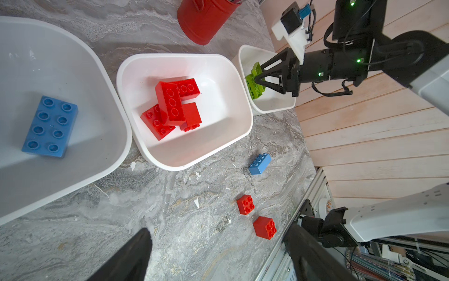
Based on this wrist cam shot, is the small square red plastic brick seen at (265, 229) left of where the TCP is now? -> nope
tell me up or down in the wrist image to point at the blue brick seen at (55, 116)
Tell me briefly. -> Up in the wrist-cam view.
Am I, at my fingertips, closer than 12 cm to the red lego seen at (150, 116)? -> nope
Relative to the gripper, is the blue brick seen at (55, 116) on the left? -> yep
How far does the hand have to reach forward to get level with the small square red plastic brick seen at (265, 229)? A rough figure will do. Tell me briefly. -> 17 cm more.
What is the depth gap between the gripper fingertips and the blue brick seen at (55, 116), along the approach direction only? A rough figure will do. Tell me briefly. -> About 12 cm, forward only.
